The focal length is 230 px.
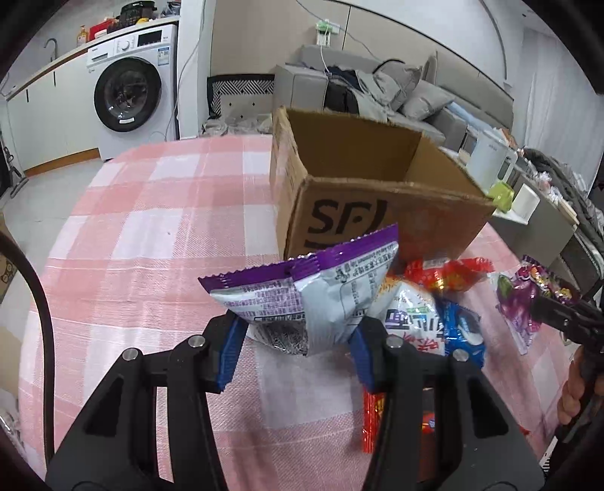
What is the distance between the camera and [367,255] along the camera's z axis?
7.9cm

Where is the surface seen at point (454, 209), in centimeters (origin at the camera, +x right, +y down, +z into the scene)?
(14.3, -2.6, 17.4)

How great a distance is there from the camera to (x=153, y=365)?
0.057m

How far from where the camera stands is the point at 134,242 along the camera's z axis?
0.762 feet

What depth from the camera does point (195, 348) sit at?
66 mm

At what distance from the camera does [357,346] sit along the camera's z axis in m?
0.077

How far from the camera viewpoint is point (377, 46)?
1.604m

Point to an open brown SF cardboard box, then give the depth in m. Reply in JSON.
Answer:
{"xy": [381, 212], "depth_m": 0.167}

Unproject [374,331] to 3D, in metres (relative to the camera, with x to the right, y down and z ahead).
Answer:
(0.029, 0.034, 0.077)

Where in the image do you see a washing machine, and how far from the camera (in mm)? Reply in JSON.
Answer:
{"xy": [132, 102], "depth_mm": 1139}

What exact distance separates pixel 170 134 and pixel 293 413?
1.718 m

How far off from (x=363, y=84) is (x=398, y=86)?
335 mm

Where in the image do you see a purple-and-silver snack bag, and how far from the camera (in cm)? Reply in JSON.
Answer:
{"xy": [313, 295], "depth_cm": 7.4}

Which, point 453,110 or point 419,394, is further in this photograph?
point 453,110

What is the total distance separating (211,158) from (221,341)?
390 mm

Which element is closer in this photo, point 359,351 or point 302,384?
point 359,351

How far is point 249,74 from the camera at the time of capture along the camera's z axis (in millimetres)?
1677

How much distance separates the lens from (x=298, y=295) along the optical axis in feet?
0.250

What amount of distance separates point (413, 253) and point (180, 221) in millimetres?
271

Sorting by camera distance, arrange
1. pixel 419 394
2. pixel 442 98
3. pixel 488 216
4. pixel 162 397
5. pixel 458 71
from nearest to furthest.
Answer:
pixel 419 394 < pixel 162 397 < pixel 488 216 < pixel 442 98 < pixel 458 71
